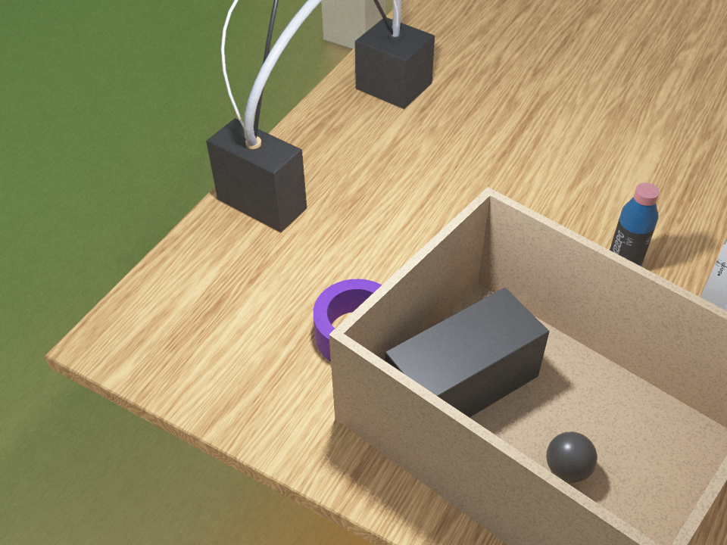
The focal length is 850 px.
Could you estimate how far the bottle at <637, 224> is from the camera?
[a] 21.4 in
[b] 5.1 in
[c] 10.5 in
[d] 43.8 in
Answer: [d] 43.8 in
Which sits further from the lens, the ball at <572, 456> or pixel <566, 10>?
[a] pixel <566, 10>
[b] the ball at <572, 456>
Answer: [a] pixel <566, 10>
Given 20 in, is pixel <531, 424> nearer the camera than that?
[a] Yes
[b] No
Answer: [b] No
